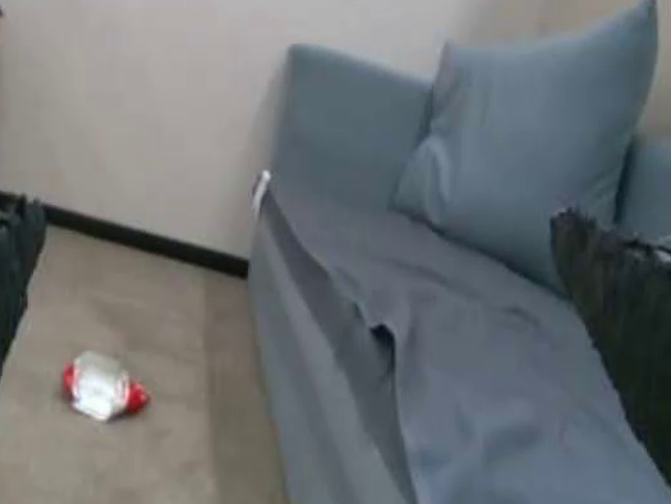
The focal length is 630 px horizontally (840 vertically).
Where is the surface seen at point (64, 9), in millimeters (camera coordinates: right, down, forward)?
(-793, -533, 1719)

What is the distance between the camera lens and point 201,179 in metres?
1.89

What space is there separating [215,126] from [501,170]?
851 millimetres

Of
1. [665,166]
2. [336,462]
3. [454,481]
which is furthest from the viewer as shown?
[665,166]

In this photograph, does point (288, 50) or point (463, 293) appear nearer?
point (463, 293)

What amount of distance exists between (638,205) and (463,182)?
385mm

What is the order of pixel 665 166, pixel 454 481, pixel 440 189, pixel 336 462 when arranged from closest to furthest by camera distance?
pixel 454 481 → pixel 336 462 → pixel 665 166 → pixel 440 189

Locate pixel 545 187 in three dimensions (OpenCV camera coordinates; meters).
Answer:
(0.441, -0.104, 1.399)

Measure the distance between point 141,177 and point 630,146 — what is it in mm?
1288

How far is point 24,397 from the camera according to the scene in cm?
101.4

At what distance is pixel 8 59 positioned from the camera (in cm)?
170.2

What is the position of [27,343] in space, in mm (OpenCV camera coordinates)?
(-609, 138, 1164)

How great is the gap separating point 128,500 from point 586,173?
1.02m

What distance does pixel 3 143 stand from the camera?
1.73 meters

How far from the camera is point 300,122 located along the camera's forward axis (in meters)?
1.79

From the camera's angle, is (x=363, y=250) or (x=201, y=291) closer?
(x=363, y=250)

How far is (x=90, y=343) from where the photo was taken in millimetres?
1259

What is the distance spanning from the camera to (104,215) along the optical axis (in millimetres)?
1835

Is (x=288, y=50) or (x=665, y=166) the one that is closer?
(x=665, y=166)

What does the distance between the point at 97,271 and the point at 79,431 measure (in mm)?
687

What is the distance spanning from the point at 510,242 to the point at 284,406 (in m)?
0.64

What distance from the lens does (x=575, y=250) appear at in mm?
126

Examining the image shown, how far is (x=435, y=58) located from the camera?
199.1cm
